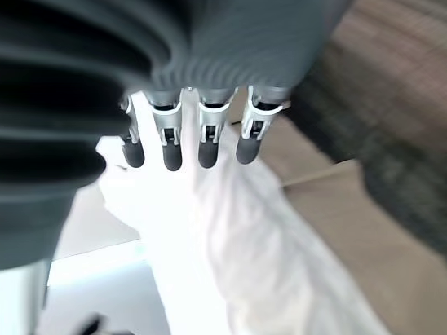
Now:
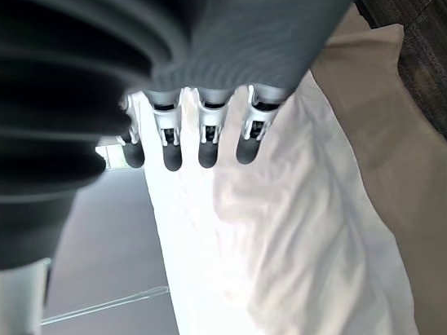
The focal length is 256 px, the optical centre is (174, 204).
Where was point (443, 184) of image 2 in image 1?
[443, 293]
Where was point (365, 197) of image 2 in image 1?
[371, 319]
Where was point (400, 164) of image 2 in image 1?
[395, 279]
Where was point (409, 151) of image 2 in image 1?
[400, 264]
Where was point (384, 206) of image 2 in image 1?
[393, 326]
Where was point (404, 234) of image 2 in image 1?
out of view
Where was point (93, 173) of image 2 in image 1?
on the gripper
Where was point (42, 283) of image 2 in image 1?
on the gripper
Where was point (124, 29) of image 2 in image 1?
on the gripper
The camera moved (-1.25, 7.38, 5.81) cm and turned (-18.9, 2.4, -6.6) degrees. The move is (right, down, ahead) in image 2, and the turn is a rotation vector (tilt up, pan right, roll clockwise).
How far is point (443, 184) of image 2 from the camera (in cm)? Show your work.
Match in image 1: (443, 293)
Lens distortion: small
With the camera's turn undone = (443, 293) rotated by (18.9, -2.4, 6.6) degrees = (398, 230)
Parallax in y = 230 - 184 = 46 px
Pixels from centre = 230 - 204 = 26 px
Depth = (focal length · move down - pixels from centre · move ahead) / parallax = (256 · 7.38 - 26 · 5.81) / 46 = (1889.28 - 151.06) / 46 = 1738.22 / 46 = 37.8 cm
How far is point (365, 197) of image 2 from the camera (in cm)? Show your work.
Match in image 1: (371, 319)
Lens distortion: small
With the camera's turn undone = (371, 319) rotated by (18.9, -2.4, 6.6) degrees = (329, 244)
Parallax in y = 244 - 197 = 47 px
Pixels from centre = 244 - 204 = 40 px
Depth = (focal length · move down - pixels from centre · move ahead) / parallax = (256 · 7.38 - 40 · 5.81) / 47 = (1889.28 - 232.4) / 47 = 1656.88 / 47 = 35.3 cm
